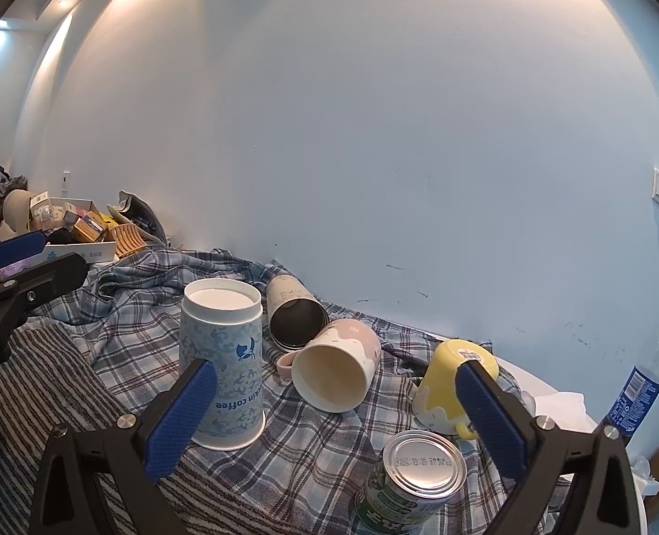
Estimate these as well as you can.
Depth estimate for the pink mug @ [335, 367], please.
It's about 270 millimetres away.
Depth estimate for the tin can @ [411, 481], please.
It's about 135 millimetres away.
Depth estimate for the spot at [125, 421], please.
It's about 59 millimetres away.
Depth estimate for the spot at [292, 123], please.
It's about 557 millimetres away.
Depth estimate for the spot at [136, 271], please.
It's about 386 millimetres away.
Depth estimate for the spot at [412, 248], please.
It's about 544 millimetres away.
